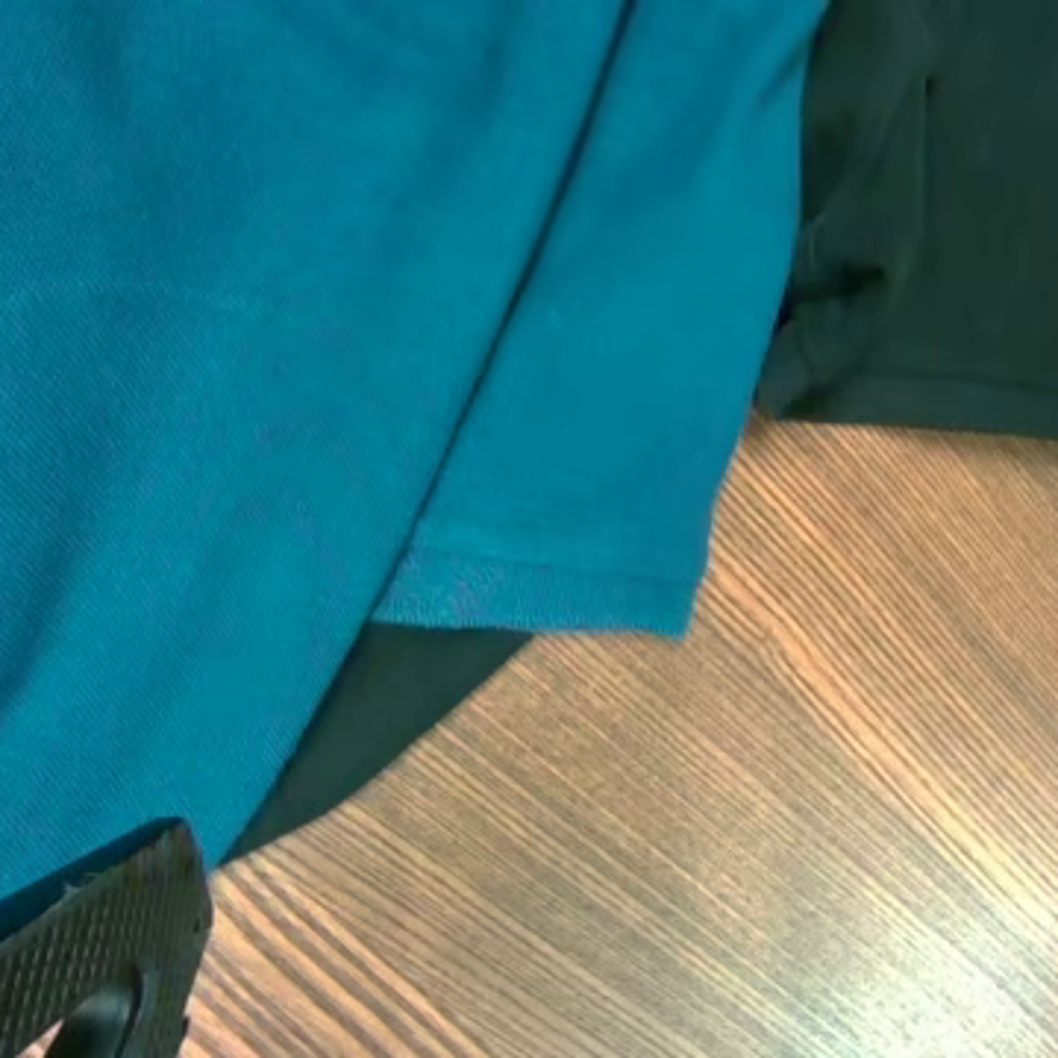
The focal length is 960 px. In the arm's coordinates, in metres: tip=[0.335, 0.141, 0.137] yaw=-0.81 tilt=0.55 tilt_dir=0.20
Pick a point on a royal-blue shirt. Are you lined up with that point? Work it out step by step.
Royal-blue shirt: at (145, 351)
Spot straight below the gripper: (483, 671)
Offset right in the image ≈ -0.070 m
Offset up in the image ≈ 0.070 m
Image right, in the arm's axes = (cos(yaw), sin(yaw)) = (cos(-0.81), sin(-0.81)) = (0.689, -0.724)
Image up, in the arm's axes = (-sin(yaw), cos(yaw)) = (0.724, 0.689)
Move = offset right · image right + offset up · image up = -0.070 · (0.689, -0.724) + 0.070 · (0.724, 0.689) = (0.002, 0.099) m
Goal = tip + move = (0.335, 0.141) + (0.002, 0.099) = (0.337, 0.240) m
Length of the move = √(0.002² + 0.099²) = 0.099 m
Lined up (within 0.02 m)? 0.099 ≥ 0.02, so no
